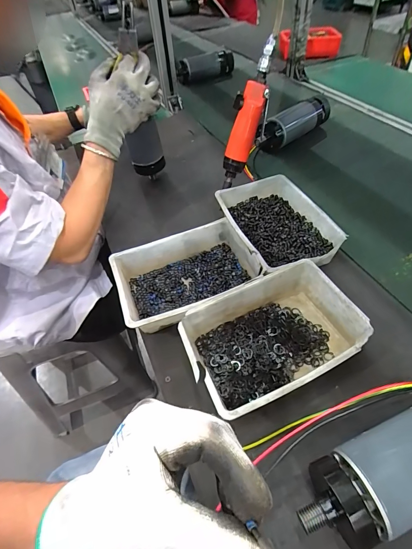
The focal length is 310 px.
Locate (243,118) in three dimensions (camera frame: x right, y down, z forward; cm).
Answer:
(6.4, -26.6, 53.2)

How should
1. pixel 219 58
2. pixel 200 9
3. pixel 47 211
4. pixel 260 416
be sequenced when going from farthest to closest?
pixel 200 9, pixel 219 58, pixel 47 211, pixel 260 416

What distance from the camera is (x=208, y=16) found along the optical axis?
196.3cm

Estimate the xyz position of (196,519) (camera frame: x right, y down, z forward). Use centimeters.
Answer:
(-0.5, 13.8, 17.5)

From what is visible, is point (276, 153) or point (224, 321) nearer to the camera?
point (224, 321)

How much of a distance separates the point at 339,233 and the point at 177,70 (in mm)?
975

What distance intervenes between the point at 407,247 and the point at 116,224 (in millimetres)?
516

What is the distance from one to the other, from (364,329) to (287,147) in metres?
0.549

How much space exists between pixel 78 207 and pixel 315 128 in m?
0.631

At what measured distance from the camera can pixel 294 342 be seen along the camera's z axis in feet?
1.338

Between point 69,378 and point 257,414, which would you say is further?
point 69,378

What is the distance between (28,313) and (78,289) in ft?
0.400

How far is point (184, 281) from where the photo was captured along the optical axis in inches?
19.52

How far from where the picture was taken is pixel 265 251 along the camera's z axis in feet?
1.676

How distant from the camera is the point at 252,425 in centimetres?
35.1

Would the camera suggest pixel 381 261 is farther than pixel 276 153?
No

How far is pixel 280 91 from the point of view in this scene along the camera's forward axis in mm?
1058

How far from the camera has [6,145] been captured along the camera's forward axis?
46.6 cm

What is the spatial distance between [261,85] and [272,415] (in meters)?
0.484

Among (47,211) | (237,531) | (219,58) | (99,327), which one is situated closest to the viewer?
(237,531)

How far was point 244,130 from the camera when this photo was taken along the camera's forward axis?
0.537m

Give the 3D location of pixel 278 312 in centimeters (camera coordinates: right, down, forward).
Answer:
(10.2, 5.3, 44.0)

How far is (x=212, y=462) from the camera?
170 millimetres
